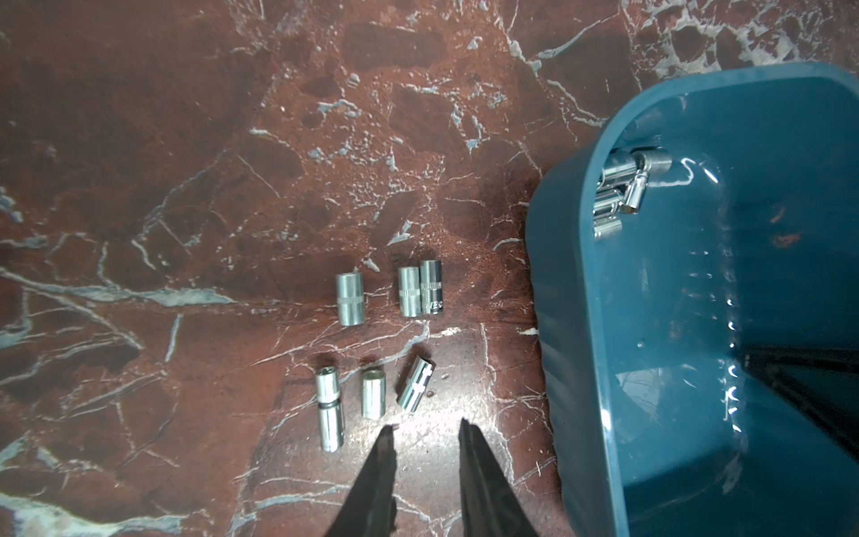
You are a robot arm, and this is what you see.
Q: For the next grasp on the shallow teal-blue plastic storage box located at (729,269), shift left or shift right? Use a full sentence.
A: To bring the tool in line with the shallow teal-blue plastic storage box, nudge it right.
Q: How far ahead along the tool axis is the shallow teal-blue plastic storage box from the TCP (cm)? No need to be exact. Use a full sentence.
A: Projected onto the approach axis, the distance from the fingertips to the shallow teal-blue plastic storage box comes to 11 centimetres.
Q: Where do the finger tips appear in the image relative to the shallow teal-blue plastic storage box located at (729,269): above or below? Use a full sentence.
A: The finger tips appear below the shallow teal-blue plastic storage box located at (729,269) in the image.
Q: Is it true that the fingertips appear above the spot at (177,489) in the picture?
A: Yes.
